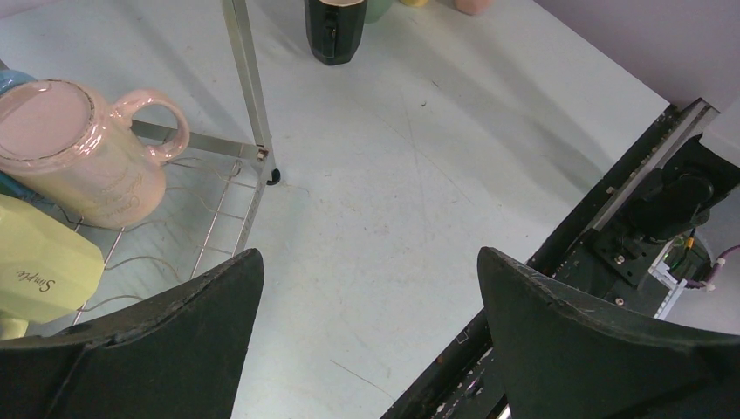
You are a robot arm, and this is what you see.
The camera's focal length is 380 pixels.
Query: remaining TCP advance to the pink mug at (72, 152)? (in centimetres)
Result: ~12.2 cm.
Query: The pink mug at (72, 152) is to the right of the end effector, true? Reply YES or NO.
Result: NO.
